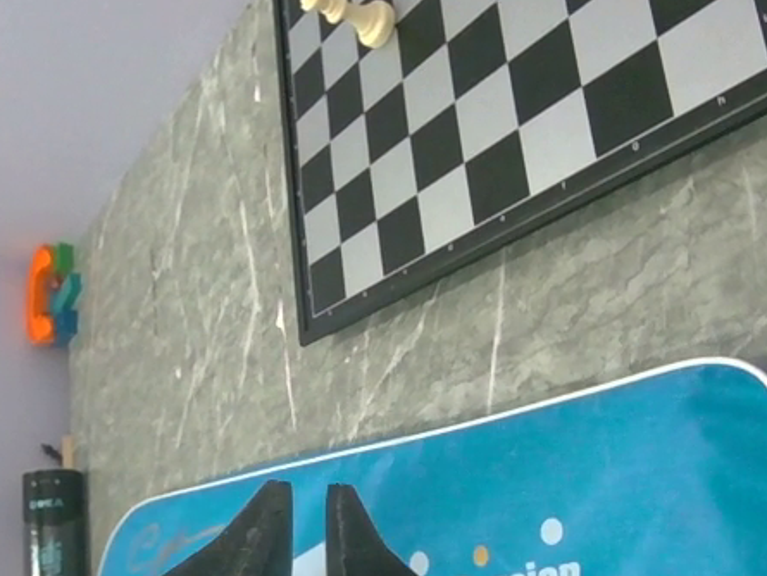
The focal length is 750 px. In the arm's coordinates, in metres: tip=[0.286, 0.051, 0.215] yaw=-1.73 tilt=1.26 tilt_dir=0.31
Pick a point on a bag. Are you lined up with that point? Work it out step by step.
Bag: pixel (626, 488)
Where the gripper would land, going straight down: (742, 498)
Gap right in the picture ≈ -0.042 m
Gap up in the picture ≈ 0.004 m
Picture right, in the arm's axes = (cos(yaw), sin(yaw)) = (cos(-1.73), sin(-1.73)) = (-0.159, -0.987)
Picture up, in the arm's axes = (-sin(yaw), cos(yaw)) = (0.987, -0.159)
Move = gap right × picture right + gap up × picture up = -0.042 × (-0.159, -0.987) + 0.004 × (0.987, -0.159) = (0.011, 0.041) m
Target = tip + move = (0.286, 0.051) + (0.011, 0.041) = (0.297, 0.092) m
Length of the move = √(0.011² + 0.041²) = 0.042 m
Lined up (within 0.02 m)? 0.042 ≥ 0.02, so no
